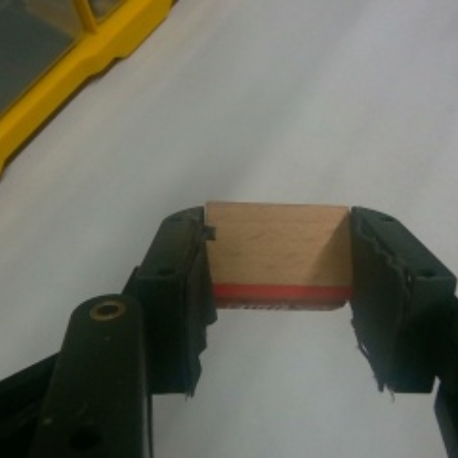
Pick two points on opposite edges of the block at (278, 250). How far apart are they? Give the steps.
Real size: about 2.7 cm
Endpoints: (278, 205), (278, 308)
Size in the image = 308 - 205 = 103 px
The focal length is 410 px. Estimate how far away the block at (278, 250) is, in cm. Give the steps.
Distance from the camera = focal length * real size / size in the image = 410 * 2.7 / 103 = 10.7 cm
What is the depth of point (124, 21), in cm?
26.9
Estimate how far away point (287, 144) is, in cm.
25.7
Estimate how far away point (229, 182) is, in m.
0.247
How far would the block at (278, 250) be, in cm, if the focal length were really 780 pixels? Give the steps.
Distance from the camera = focal length * real size / size in the image = 780 * 2.7 / 103 = 20.4 cm
